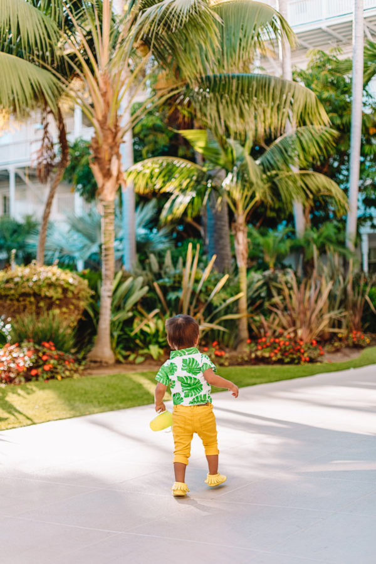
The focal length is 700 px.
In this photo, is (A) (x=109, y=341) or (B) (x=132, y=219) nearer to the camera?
(A) (x=109, y=341)

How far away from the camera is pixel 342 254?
58.7 feet

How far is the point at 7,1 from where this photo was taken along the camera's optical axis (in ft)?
32.8

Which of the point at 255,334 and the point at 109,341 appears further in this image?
the point at 255,334

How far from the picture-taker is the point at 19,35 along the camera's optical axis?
11.2 metres

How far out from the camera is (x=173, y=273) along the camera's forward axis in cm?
1332

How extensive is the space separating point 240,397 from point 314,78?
536 inches

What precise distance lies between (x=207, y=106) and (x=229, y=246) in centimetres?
372

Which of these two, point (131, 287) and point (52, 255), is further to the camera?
point (52, 255)

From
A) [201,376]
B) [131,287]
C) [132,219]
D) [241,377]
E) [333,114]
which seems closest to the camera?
[201,376]

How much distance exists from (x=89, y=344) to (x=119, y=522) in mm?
8811

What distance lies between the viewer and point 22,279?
36.6 feet

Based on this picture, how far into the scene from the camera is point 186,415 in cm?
439

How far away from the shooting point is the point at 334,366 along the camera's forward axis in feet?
39.0

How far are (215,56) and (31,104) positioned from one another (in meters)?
3.06

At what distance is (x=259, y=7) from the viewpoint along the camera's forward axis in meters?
11.0

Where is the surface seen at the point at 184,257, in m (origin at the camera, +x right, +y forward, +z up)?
(-0.09, 17.81, 0.61)

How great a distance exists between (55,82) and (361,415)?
7.12m

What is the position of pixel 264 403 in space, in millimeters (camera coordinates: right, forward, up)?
(869, 7980, -1391)

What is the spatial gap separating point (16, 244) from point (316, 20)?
12.7 metres

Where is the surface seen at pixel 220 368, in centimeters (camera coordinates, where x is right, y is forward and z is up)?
(53, 1136, -141)

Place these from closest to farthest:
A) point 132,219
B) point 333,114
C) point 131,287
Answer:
point 131,287
point 132,219
point 333,114

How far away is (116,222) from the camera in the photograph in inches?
811
